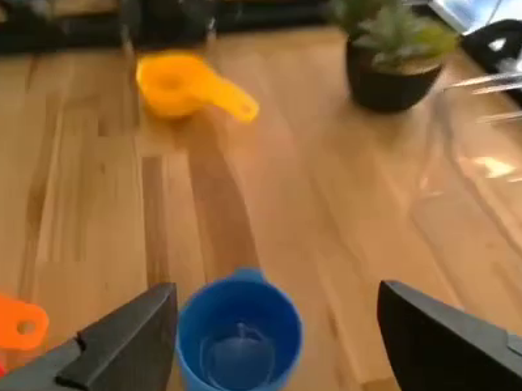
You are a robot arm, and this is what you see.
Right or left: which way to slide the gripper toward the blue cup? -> The blue cup? left.
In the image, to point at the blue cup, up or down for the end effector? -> Nudge it down.
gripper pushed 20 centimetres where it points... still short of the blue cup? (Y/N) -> N
